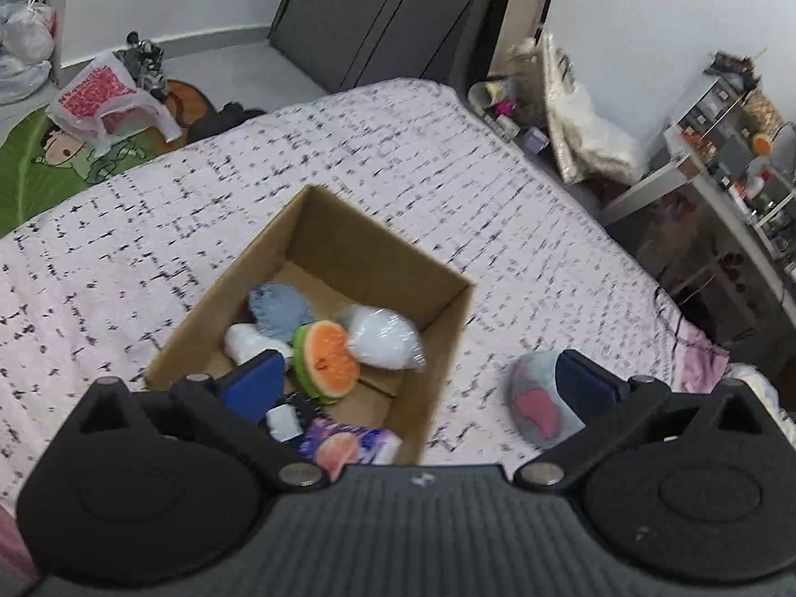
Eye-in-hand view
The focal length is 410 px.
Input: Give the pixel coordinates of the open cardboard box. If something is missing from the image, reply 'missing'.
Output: [365, 240]
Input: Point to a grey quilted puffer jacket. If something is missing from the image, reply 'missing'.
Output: missing
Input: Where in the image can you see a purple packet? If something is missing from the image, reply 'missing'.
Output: [348, 443]
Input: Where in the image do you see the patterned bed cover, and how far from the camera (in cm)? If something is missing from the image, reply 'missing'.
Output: [148, 240], 30 centimeters
